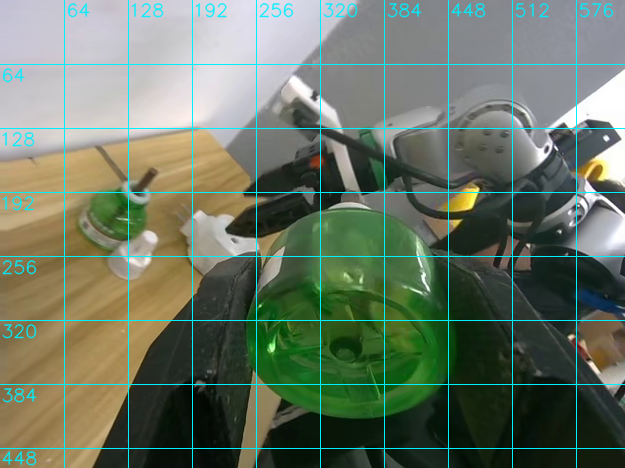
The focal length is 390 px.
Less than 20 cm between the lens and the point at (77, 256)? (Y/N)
N

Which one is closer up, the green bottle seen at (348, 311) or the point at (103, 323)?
Should be the green bottle seen at (348, 311).

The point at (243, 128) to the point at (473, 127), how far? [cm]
53.2 cm

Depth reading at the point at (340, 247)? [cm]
The depth is 8.1 cm.

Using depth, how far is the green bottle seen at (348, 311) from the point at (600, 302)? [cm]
Roughly 31.8 cm.

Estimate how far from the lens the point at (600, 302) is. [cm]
Roughly 30.2 cm.

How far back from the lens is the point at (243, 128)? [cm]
Somewhere near 72.6 cm.

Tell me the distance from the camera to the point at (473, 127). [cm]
Roughly 26.9 cm.

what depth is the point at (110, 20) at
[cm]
Around 25.4 cm.

